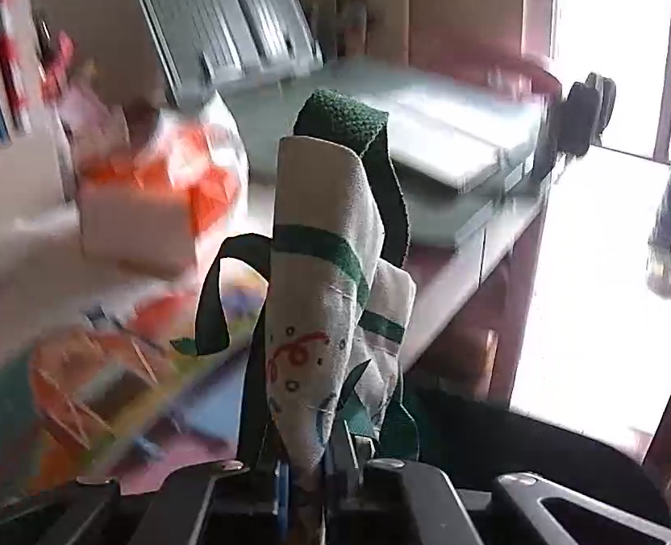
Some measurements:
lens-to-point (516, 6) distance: 1.052 meters.
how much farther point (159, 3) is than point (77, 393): 0.378 meters.
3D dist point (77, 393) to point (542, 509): 0.267 meters.
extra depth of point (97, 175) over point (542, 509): 0.307 meters.
